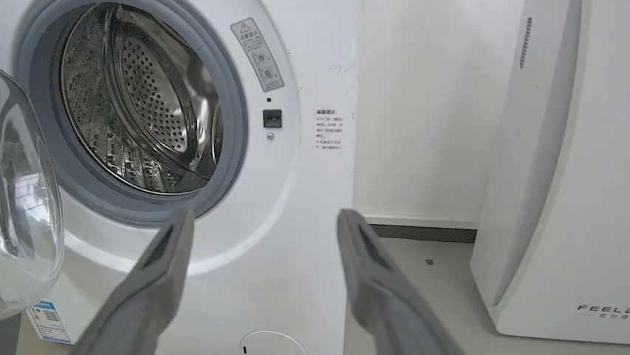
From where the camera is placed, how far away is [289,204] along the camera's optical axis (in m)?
0.462

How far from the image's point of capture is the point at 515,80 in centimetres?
68.9

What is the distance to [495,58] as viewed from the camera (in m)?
0.842

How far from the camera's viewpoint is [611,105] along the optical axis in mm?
529

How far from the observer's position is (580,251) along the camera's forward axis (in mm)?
630

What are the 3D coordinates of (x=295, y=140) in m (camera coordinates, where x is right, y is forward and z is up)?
(-0.024, 0.440, 0.045)

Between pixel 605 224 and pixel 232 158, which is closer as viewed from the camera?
pixel 232 158

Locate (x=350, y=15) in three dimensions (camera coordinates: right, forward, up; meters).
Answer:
(0.033, 0.370, 0.157)

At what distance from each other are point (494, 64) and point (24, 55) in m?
0.870

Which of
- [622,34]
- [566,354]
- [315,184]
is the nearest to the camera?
[315,184]

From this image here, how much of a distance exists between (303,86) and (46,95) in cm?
38.7

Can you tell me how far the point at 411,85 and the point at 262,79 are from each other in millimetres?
545

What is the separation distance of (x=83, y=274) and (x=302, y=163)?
1.392ft

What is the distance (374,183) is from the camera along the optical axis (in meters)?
0.988

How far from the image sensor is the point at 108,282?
1.788ft

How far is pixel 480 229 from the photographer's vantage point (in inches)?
33.43

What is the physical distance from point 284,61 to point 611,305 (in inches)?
27.54

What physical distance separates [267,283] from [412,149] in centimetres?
56.6

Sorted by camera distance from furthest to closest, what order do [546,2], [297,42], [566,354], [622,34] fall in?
[566,354] > [546,2] > [622,34] > [297,42]

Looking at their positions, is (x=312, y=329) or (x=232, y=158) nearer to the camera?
(x=232, y=158)

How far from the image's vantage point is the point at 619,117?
53.4 cm

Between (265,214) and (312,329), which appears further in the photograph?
(312,329)

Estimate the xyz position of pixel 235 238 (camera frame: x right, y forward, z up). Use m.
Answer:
(-0.113, 0.509, -0.087)
